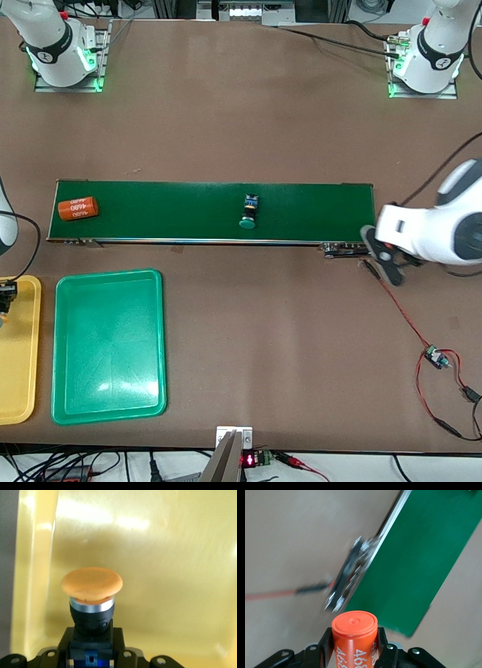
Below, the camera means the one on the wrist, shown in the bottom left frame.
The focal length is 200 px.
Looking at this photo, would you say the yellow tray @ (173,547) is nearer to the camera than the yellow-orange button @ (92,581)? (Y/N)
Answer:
N
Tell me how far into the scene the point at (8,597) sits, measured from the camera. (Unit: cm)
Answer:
Around 19.7 centimetres.
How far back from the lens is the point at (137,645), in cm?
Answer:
22.7 centimetres, roughly.
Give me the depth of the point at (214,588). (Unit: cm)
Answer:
It's roughly 22.0 centimetres from the lens.
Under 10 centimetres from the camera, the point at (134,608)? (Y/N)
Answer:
N
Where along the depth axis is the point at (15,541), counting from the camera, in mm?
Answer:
Roughly 184 millimetres.
